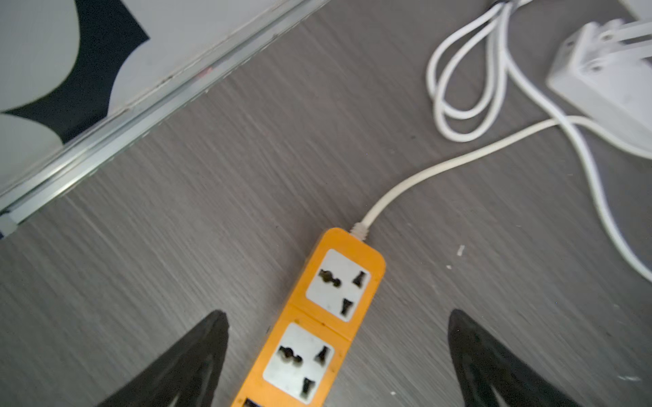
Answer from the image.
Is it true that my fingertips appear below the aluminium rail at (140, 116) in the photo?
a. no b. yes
b
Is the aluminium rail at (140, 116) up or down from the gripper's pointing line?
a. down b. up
b
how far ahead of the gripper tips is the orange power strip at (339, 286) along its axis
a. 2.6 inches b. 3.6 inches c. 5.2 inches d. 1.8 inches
d
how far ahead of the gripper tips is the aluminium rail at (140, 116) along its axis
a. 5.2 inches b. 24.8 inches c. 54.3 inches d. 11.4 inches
a
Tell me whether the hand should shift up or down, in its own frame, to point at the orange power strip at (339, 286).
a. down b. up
a
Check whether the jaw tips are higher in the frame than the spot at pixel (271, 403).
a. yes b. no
a
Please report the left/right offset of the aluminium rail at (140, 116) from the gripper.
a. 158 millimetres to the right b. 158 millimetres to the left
b
